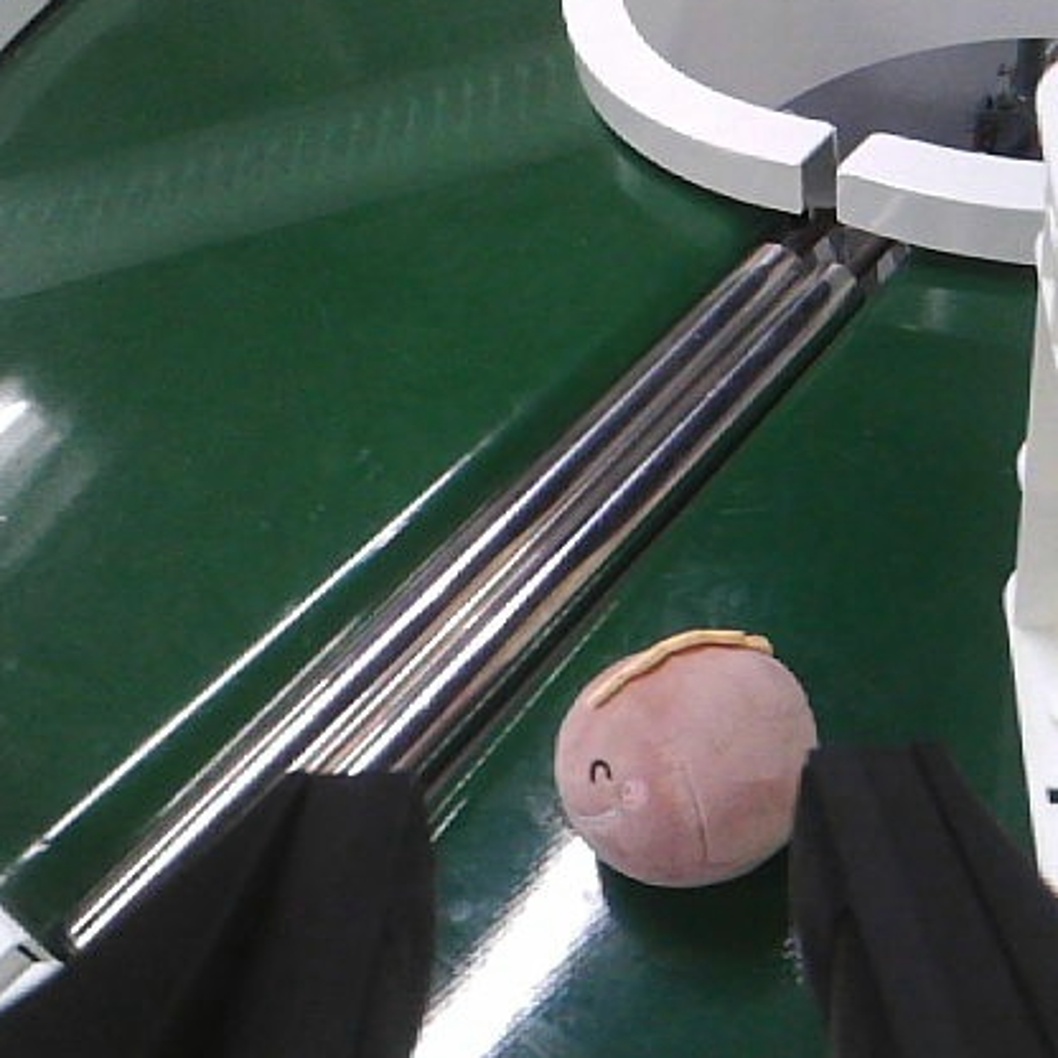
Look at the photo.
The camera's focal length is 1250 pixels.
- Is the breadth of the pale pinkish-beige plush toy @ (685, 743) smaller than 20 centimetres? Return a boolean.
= True
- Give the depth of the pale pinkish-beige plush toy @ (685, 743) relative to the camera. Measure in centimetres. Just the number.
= 40.8
